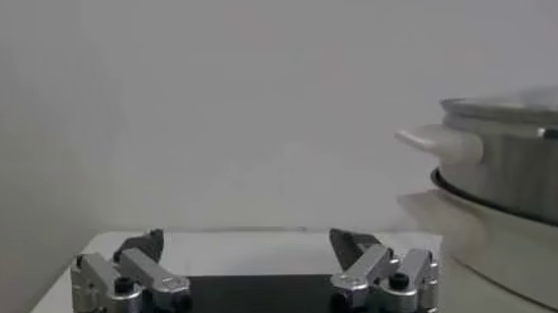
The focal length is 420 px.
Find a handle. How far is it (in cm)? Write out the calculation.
Pixel: (456, 146)
Edges: (398, 131), (482, 155)
Size in the image = √((482 - 398)² + (155 - 131)²) = 87 px
True size ≈ 6.8 cm
Distance = focal length · true size / size in the image = 420 · 6.8 / 87 = 32.8 cm
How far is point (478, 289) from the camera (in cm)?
31.5
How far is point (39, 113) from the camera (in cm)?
64.0
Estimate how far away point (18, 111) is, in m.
0.640
